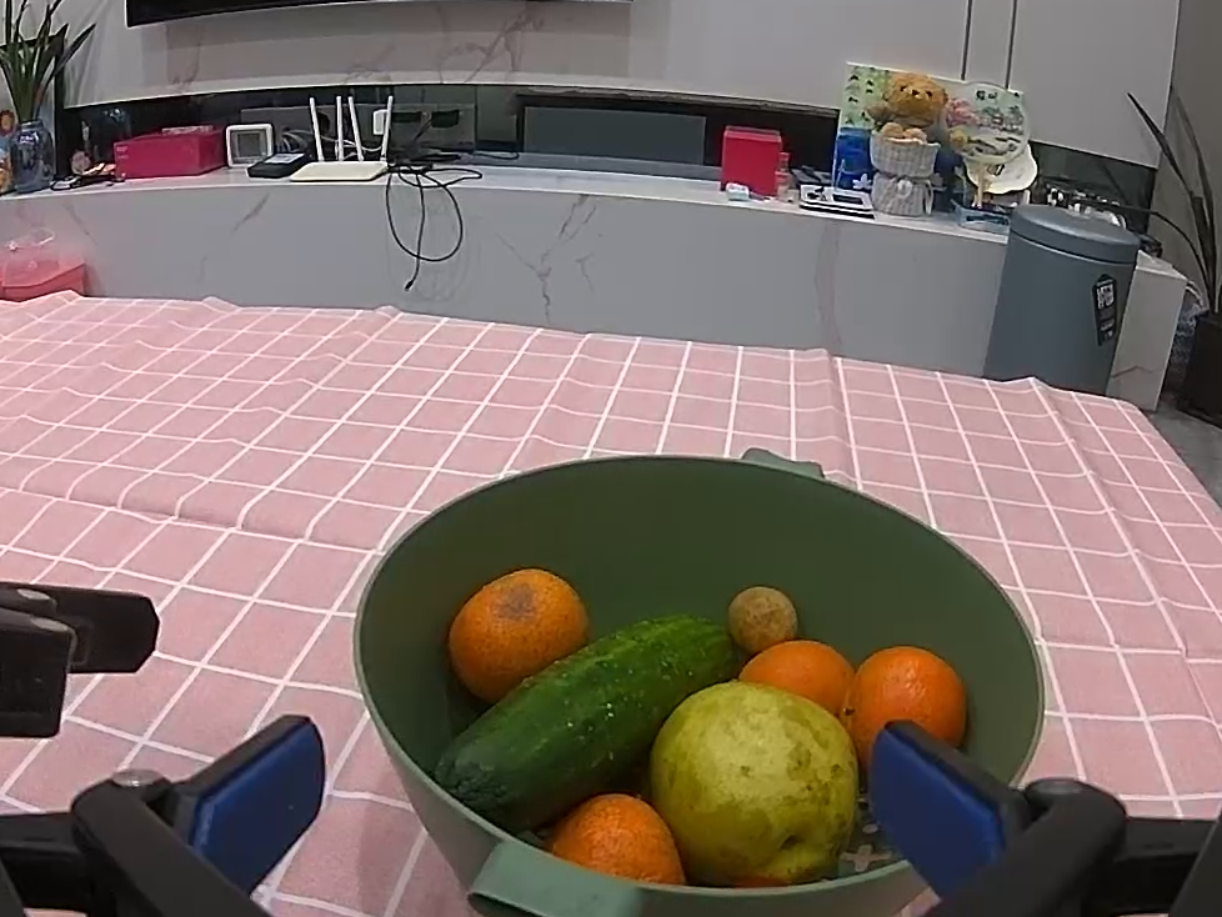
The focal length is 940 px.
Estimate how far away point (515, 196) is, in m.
1.741
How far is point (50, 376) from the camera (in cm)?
60.1
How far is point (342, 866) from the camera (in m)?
0.263
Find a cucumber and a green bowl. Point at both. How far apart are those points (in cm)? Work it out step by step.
Cucumber: pixel (582, 722), depth ≈ 24.3 cm
Green bowl: pixel (651, 536), depth ≈ 33.6 cm
Offset across the image ≈ 5.1 cm
Depth offset = 33.6 - 24.3 = 9.3 cm
Straight-line distance = √(offset across the image² + depth offset²) = √(5.1² + 9.3²) = 10.6 cm
